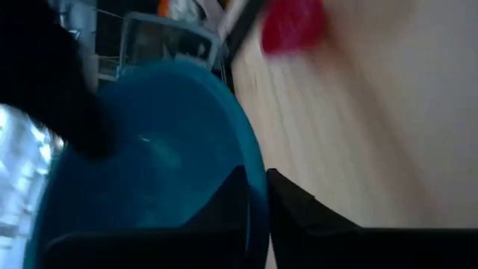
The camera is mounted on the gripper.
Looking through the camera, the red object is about 35.7 cm away.
